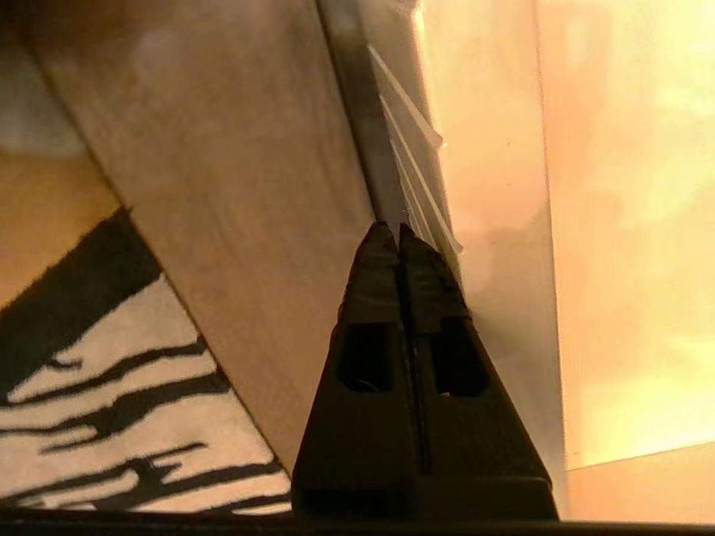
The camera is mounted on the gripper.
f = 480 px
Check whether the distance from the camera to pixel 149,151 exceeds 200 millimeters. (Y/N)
Y.
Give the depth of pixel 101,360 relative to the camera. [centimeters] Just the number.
59.5
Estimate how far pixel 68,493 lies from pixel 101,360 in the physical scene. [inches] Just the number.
11.1
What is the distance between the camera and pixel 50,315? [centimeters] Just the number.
55.7
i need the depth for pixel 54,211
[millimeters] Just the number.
497
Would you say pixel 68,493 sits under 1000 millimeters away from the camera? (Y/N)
Y.
